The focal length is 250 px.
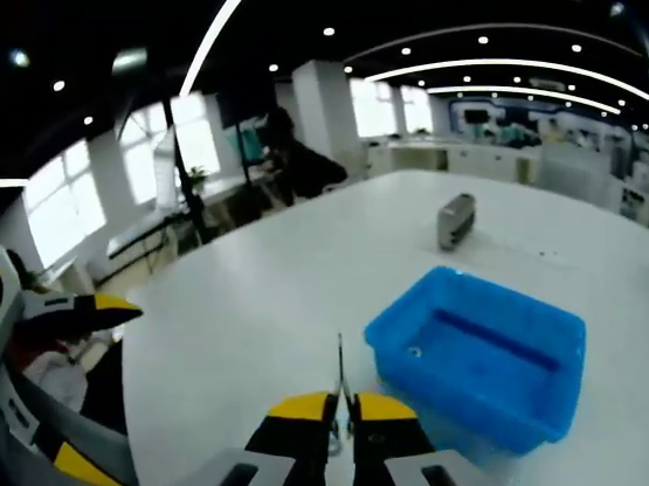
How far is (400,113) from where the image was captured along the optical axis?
500.1 centimetres

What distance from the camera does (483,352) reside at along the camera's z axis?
18.2 cm

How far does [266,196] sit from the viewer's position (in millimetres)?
2211

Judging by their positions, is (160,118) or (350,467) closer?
(350,467)

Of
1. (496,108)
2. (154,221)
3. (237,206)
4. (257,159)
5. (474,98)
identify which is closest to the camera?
(154,221)

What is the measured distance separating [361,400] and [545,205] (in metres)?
0.752

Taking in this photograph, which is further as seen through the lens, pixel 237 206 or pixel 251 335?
pixel 237 206

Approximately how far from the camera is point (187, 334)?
0.295 metres

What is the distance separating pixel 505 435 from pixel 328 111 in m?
3.904

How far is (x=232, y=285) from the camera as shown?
0.398 m

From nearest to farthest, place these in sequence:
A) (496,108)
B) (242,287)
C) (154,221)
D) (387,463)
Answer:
(387,463), (242,287), (154,221), (496,108)

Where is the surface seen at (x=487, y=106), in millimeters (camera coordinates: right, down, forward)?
(3420, -3113, 3937)

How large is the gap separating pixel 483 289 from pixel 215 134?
4.478 metres

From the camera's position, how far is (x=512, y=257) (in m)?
0.310

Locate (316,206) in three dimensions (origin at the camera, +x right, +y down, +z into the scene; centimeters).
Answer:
(-2.5, -11.1, 73.7)

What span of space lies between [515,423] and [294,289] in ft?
1.028

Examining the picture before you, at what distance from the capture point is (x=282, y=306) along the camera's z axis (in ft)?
1.045

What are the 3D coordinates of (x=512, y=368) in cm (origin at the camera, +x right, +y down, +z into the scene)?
(17.0, 10.9, 15.4)

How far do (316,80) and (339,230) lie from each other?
3.524 m

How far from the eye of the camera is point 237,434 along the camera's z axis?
157 millimetres

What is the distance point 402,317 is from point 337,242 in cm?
27.7

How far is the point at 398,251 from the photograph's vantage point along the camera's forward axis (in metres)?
0.393
